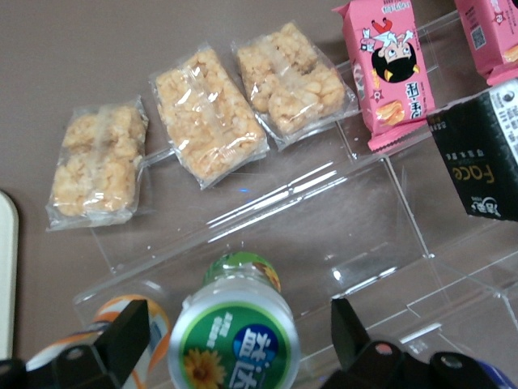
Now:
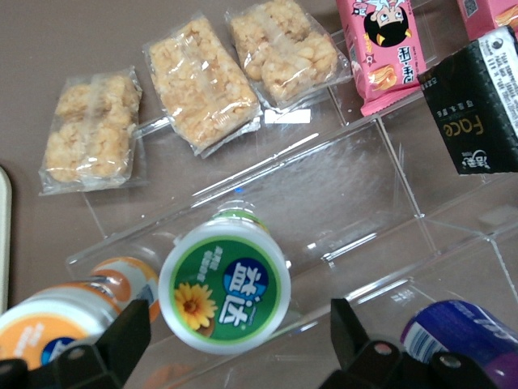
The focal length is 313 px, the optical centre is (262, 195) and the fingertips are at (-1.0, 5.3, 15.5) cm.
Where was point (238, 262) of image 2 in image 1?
[248, 328]
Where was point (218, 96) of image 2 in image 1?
[224, 129]
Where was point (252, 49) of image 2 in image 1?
[259, 81]
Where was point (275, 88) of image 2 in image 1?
[282, 123]
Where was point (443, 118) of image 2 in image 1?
[452, 162]
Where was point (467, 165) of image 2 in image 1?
[477, 209]
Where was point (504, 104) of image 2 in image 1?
[515, 156]
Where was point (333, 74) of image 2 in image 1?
[341, 109]
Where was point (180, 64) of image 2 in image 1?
[187, 96]
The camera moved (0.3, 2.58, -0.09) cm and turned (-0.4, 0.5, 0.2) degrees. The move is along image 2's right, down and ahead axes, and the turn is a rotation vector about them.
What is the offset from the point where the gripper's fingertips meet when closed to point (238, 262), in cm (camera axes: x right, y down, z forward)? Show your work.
Match in image 1: (248, 328)
Lens distortion: small
Without the rotation = (248, 328) rotated by (0.4, -0.5, -0.2) degrees = (246, 326)
Shift in y = 326 - 262 = 64 px
Pixels from centre = 326 - 195 = 131 px
Depth = (focal length × move down - pixels from centre × move ahead) / shift = (313 × 2.58 - 131 × (-0.09)) / 64 = (807.54 - (-11.79)) / 64 = 819.33 / 64 = 12.8 cm
Right of the camera = (x - centre x) × depth / focal length = (238 - 262) × 12.8 / 313 = -1.0 cm
Down from the camera = (y - centre y) × depth / focal length = (262 - 195) × 12.8 / 313 = 2.7 cm
From the fingertips = (right, down, depth) - fingertips = (-1.0, 2.7, 12.8) - (-1.0, 5.3, 15.5) = (0.0, -2.6, -2.7) cm
Would closing now pinch that exact spot? no
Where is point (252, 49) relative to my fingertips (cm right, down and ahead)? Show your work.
Match in image 1: (259, 81)
Lens distortion: small
Without the rotation = (259, 81) rotated by (0.4, -0.5, -0.2) degrees = (256, 79)
Shift in y = 79 - 49 = 30 px
Pixels from centre = 79 - 195 = -116 px
Depth = (focal length × move down - pixels from centre × move ahead) / shift = (313 × 2.58 - (-116) × (-0.09)) / 30 = (807.54 - 10.44) / 30 = 797.1 / 30 = 26.6 cm
Right of the camera = (x - centre x) × depth / focal length = (252 - 262) × 26.6 / 313 = -0.8 cm
Down from the camera = (y - centre y) × depth / focal length = (49 - 195) × 26.6 / 313 = -12.4 cm
From the fingertips = (right, down, depth) - fingertips = (-0.8, -12.4, 26.6) - (-1.0, 5.3, 15.5) = (0.2, -17.7, 11.1) cm
Would closing now pinch that exact spot? no
